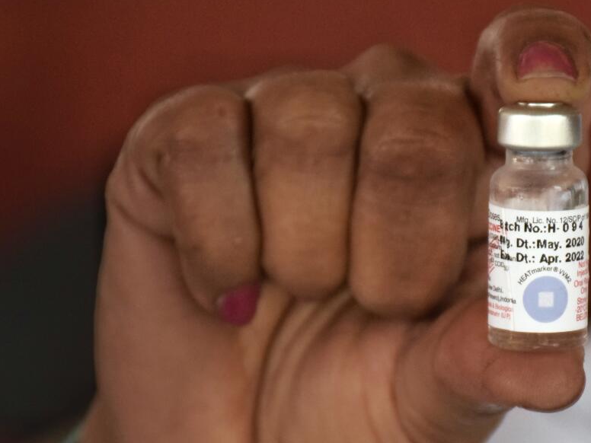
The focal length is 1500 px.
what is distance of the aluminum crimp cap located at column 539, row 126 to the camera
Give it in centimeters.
23.8cm.
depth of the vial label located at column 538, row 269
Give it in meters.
0.239m.
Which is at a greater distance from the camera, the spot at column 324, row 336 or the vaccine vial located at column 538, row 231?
The spot at column 324, row 336.
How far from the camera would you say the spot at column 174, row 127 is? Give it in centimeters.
25.7cm.
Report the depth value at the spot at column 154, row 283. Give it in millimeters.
282mm.
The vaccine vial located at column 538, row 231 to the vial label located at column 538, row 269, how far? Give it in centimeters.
0.6cm.
